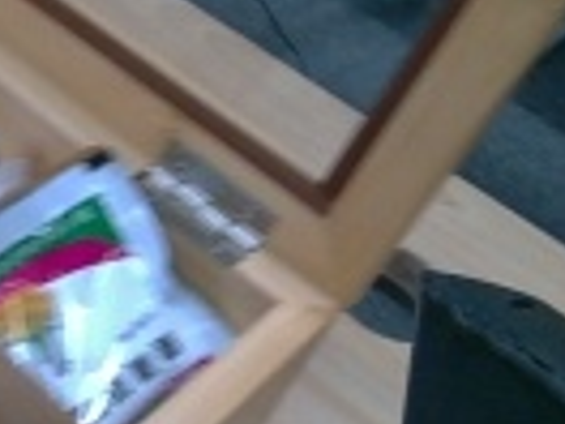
The distance of point (147, 370) from the green-and-red printed packet near (79, 293) is about 1.1 inches.
In the comparison between point (74, 160) and point (494, 220), the closer to the camera is point (74, 160).
The green-and-red printed packet near (79, 293) has a depth from the camera of 9.6 inches.
The range from the camera to point (472, 301) is 3.8 inches.
The distance separating point (494, 220) and point (74, 160) is roughly 8.9 inches.
The camera sees point (147, 370) at a depth of 9.4 inches.
